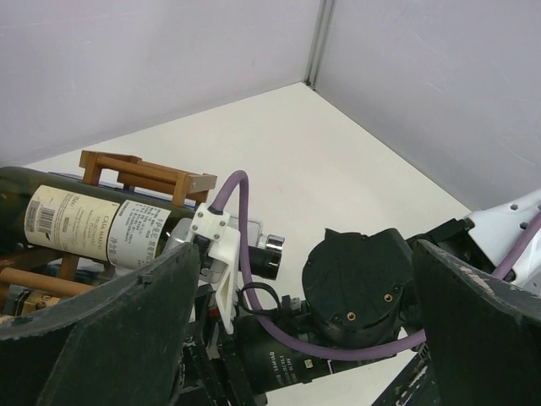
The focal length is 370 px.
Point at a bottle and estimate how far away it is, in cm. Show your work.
Pixel: (38, 209)
Edge pixels: (73, 253), (89, 185)
Apparent size = sqrt((89 - 73)^2 + (253 - 185)^2) = 70 px
True size: about 6.6 cm
Depth = focal length * true size / apparent size = 370 * 6.6 / 70 = 34.9 cm
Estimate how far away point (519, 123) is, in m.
0.750
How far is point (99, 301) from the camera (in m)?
0.087
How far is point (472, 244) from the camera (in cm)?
27.1
